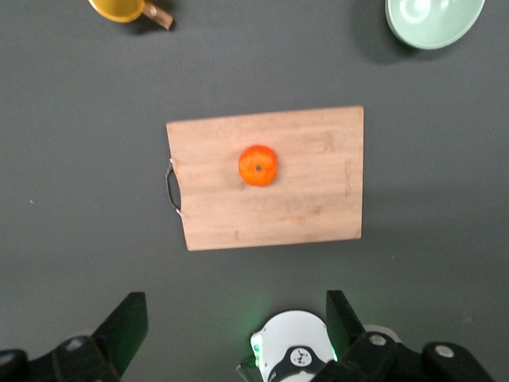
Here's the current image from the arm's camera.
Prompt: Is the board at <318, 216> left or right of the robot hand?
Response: right

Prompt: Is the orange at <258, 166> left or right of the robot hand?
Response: right

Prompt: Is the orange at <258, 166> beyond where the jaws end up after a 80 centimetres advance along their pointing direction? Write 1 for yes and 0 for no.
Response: 0

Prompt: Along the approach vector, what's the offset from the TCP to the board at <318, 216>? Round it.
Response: 40 centimetres

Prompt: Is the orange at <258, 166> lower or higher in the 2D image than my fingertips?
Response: higher

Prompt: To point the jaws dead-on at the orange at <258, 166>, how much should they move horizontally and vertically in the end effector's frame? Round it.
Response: 1 centimetre to the right, 8 centimetres up

